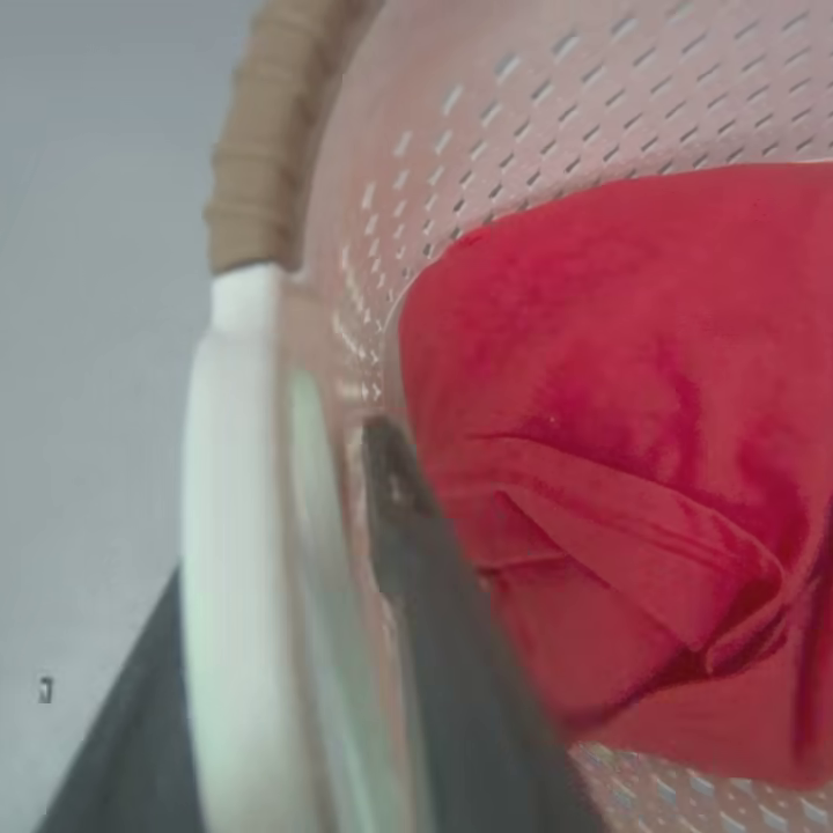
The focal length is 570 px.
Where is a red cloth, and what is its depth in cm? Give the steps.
Location: (741, 360)
Edge pixels: (738, 168), (757, 778)
Span in the image = sqrt((757 - 738)^2 + (778 - 168)^2) = 610 px
Real span ≈ 21.9 cm
Distance from the camera = focal length * real span / span in the image = 570 * 21.9 / 610 = 20.5 cm
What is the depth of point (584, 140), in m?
0.184
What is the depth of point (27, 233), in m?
0.259
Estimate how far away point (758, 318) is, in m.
0.197
